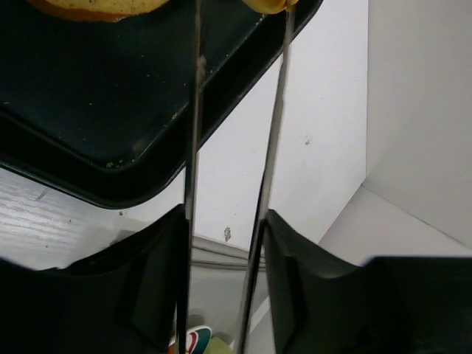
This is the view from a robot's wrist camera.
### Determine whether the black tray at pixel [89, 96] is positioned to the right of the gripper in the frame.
no

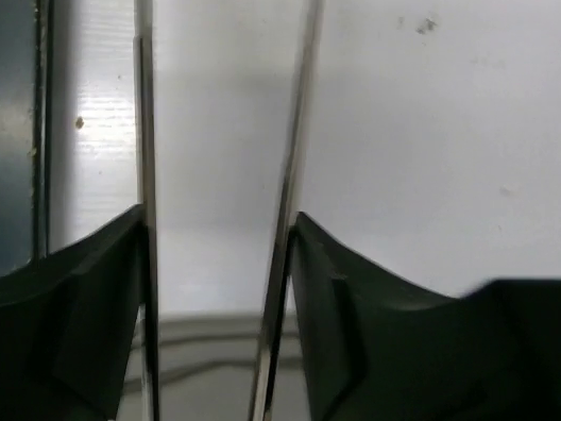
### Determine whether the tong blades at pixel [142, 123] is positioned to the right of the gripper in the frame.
no

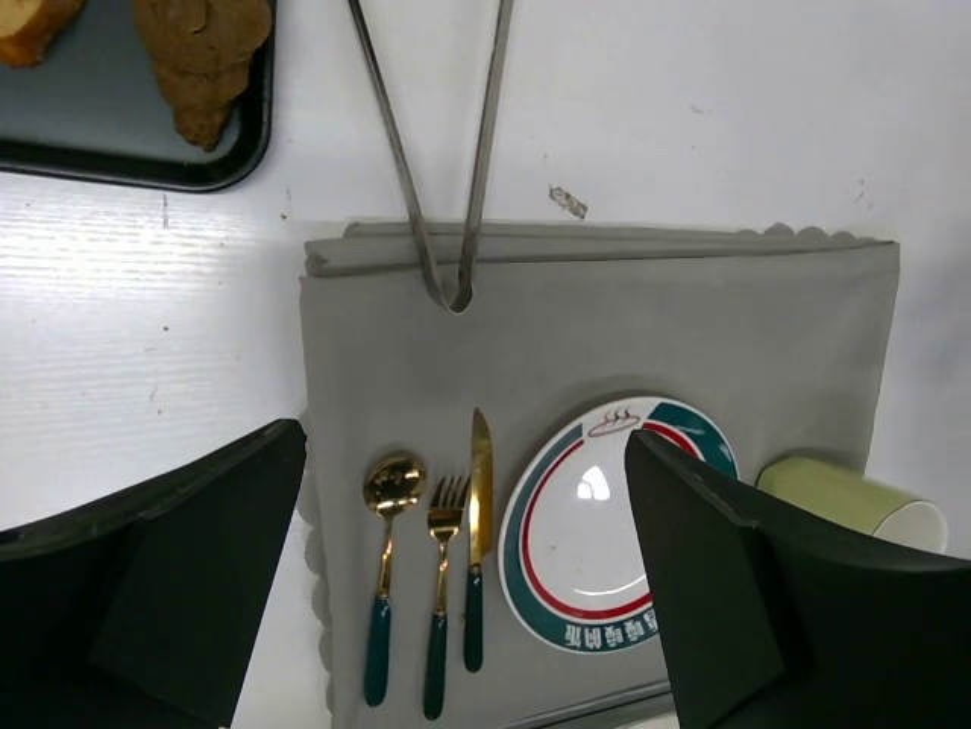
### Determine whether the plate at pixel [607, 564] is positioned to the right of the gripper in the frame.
yes

